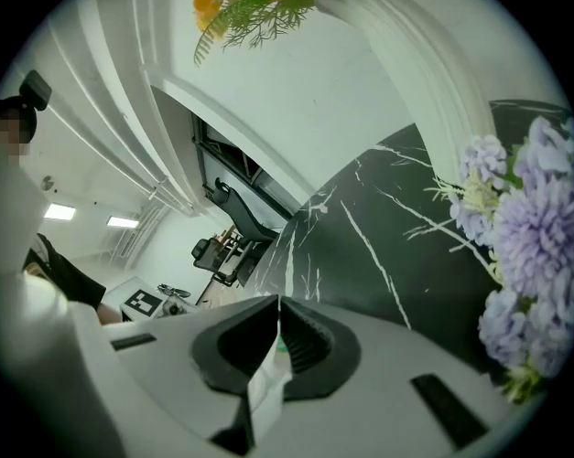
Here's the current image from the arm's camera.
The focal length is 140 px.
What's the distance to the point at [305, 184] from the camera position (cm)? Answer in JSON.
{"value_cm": 65.8}
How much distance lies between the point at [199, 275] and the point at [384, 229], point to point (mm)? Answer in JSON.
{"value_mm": 4430}
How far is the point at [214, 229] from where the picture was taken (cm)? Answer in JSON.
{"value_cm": 371.3}
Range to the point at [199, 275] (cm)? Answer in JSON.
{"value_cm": 345.2}
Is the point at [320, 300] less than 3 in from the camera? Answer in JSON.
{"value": false}
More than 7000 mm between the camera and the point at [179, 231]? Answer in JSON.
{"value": false}
